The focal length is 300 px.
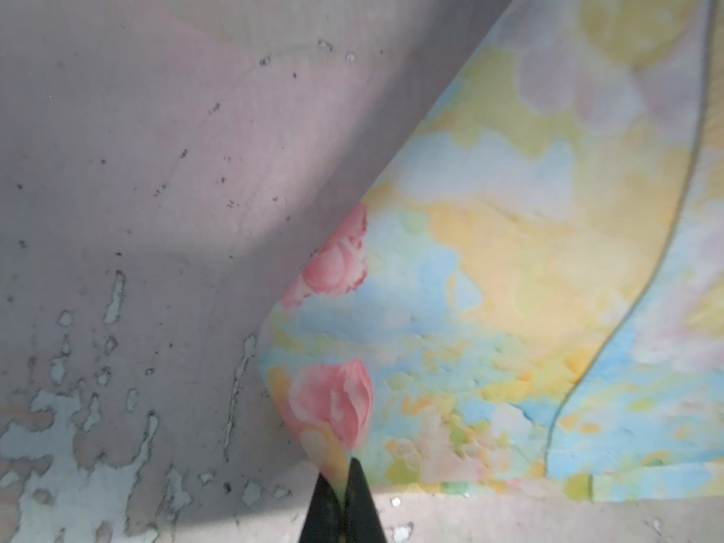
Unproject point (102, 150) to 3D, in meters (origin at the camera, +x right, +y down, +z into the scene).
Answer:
(-0.082, -0.036, 0.093)

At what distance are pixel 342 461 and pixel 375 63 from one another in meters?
0.12

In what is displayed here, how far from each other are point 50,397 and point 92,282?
0.04m

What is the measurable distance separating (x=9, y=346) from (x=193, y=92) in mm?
95

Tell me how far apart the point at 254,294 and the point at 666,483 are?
0.18 meters

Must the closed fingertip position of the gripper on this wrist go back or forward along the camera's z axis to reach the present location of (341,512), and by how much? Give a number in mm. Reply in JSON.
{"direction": "back", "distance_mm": 21}

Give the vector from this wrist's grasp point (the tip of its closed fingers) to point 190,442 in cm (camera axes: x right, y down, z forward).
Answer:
(-5.1, -0.3, 0.7)

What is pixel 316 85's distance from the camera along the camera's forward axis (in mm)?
107

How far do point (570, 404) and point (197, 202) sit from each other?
5.49 inches

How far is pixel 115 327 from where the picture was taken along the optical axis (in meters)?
0.09

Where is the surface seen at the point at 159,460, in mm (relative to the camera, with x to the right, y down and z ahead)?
(-69, 60, 95)

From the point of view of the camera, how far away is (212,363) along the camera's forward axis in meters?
0.10

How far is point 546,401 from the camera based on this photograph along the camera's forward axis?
10.3cm

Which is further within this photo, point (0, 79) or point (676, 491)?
point (676, 491)

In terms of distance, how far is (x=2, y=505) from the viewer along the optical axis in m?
0.09

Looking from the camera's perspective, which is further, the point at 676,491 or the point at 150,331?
the point at 676,491

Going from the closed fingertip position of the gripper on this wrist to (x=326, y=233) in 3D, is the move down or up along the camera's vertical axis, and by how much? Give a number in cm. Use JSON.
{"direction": "up", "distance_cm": 6.9}

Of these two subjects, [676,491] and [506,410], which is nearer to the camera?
[506,410]

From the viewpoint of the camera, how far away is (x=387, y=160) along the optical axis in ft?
0.36

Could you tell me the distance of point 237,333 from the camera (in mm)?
101

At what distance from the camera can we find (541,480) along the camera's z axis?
117mm

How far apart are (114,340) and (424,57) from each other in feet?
0.46

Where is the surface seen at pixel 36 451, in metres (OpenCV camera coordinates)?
(-0.106, 0.054, 0.087)

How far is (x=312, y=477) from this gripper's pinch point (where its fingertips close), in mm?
21

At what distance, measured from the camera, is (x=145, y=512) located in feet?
0.31
